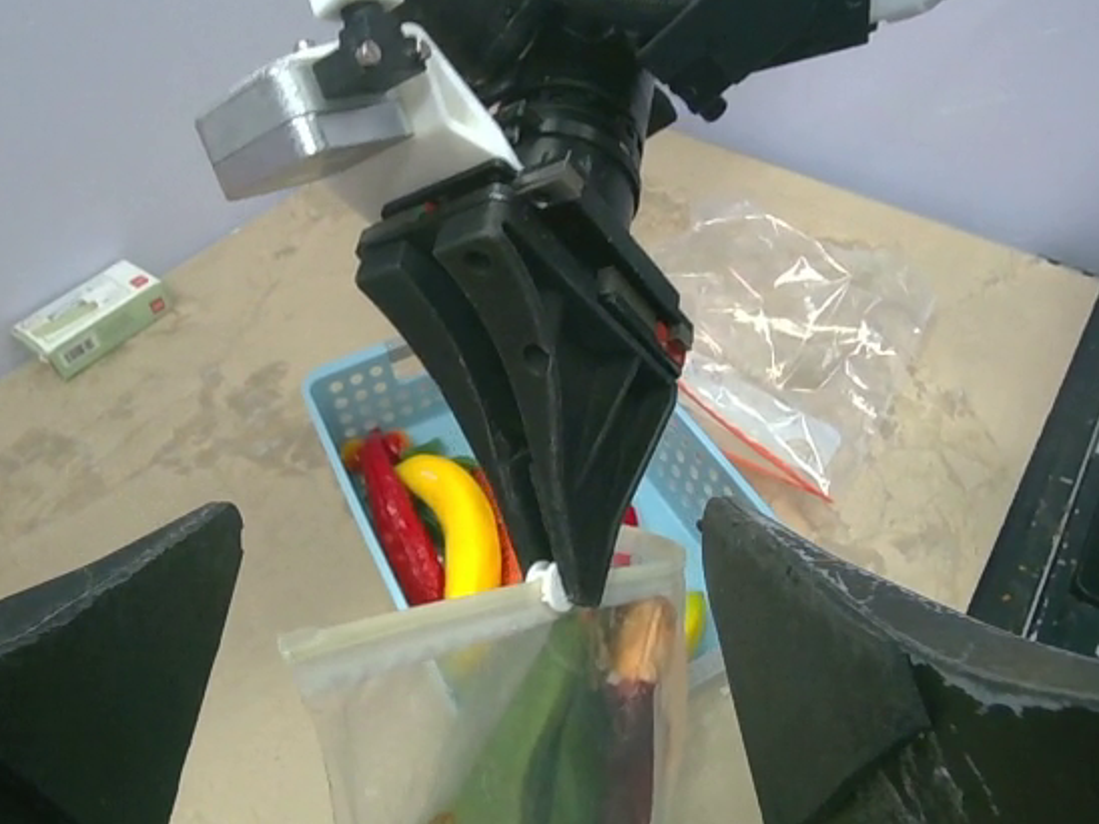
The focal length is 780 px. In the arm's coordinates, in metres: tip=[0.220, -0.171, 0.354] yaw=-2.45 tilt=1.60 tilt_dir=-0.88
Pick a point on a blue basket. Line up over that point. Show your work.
Blue basket: at (374, 387)
Where the gripper would land: (492, 701)
Offset right in the picture: about -0.096 m
Offset up in the picture: about 0.299 m
Picture right, in the arm's axes = (cos(yaw), sin(yaw)) = (cos(-2.45), sin(-2.45)) = (-0.770, -0.638)
Picture up, in the arm's axes = (-sin(yaw), cos(yaw)) = (0.638, -0.770)
Move = offset right * picture right + offset up * picture up = -0.096 * (-0.770, -0.638) + 0.299 * (0.638, -0.770) = (0.265, -0.169) m
Goal = tip + move = (0.220, -0.171) + (0.265, -0.169) = (0.485, -0.340) m
Distance to move = sqrt(0.265^2 + (-0.169)^2) = 0.314 m
Lined up already (within 0.02 m)? 0.314 >= 0.02, so no
